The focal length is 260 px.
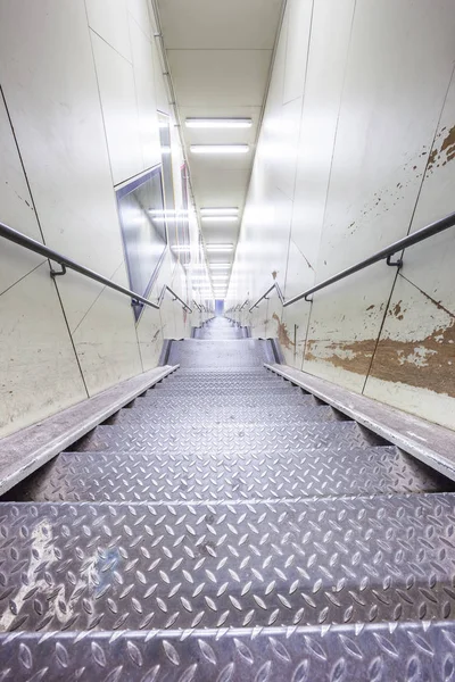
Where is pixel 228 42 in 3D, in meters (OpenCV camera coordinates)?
(0.01, -5.34, 4.66)

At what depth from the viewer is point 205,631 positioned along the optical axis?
521 millimetres

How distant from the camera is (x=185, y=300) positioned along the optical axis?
305 inches

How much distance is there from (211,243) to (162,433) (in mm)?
14183

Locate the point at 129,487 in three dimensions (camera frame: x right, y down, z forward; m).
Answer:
(-0.39, 0.58, 1.03)

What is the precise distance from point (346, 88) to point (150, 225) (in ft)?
9.64

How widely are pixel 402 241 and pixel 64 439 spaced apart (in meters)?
2.05

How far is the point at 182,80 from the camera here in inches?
207

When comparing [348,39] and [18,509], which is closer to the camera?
[18,509]

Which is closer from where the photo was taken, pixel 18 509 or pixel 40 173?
pixel 18 509

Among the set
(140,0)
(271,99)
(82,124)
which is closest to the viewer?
(82,124)

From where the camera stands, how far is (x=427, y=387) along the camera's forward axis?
57.4 inches

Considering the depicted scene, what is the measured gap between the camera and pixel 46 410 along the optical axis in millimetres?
1589

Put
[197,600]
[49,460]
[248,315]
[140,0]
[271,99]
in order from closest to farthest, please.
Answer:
[197,600] → [49,460] → [140,0] → [271,99] → [248,315]

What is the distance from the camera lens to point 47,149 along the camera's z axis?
1684mm

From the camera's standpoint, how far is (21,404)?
4.63 feet

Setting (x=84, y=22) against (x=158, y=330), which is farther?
(x=158, y=330)

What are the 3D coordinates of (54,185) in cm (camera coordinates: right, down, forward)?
(-116, -104, 175)

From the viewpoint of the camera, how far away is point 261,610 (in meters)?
0.60

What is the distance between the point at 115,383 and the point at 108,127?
251cm

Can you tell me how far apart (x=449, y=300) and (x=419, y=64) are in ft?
4.50

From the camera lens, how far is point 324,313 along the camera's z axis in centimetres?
274

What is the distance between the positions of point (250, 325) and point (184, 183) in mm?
4589
